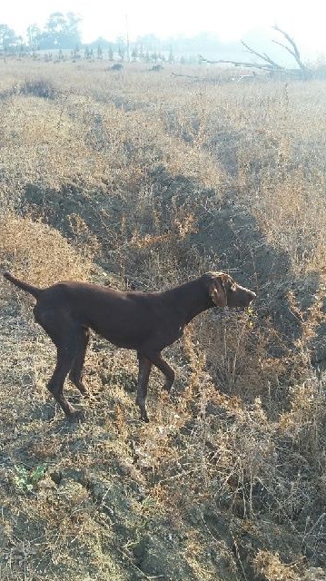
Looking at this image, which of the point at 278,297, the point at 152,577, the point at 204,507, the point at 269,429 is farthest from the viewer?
the point at 278,297

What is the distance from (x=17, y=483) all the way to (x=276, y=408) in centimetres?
264

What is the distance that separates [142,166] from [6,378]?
6142mm

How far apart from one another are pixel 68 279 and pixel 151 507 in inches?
115

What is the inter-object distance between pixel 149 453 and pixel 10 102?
13.1 metres

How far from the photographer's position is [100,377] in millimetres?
4703

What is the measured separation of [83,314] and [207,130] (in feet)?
30.0

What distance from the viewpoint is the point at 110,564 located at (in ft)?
10.2

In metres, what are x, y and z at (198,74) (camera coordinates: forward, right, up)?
(26.47, 1.75, 10.66)

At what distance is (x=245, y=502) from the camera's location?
12.9ft

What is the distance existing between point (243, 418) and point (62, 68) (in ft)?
93.6

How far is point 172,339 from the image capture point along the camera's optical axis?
4.27 metres

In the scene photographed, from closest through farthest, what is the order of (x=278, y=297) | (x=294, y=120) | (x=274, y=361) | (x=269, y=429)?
(x=269, y=429) < (x=274, y=361) < (x=278, y=297) < (x=294, y=120)

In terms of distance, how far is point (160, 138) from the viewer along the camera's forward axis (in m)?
11.1

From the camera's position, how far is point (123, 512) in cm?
344

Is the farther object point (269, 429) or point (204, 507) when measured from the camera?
point (269, 429)

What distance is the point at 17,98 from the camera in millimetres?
15516

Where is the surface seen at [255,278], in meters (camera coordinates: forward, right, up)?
(6.87, 1.19, 0.16)

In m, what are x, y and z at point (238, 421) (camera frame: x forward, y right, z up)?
(4.42, 0.62, -1.08)

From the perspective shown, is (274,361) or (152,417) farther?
(274,361)

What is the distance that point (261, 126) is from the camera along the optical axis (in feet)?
38.7

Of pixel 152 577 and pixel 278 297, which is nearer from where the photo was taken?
pixel 152 577

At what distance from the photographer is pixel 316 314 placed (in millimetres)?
5122
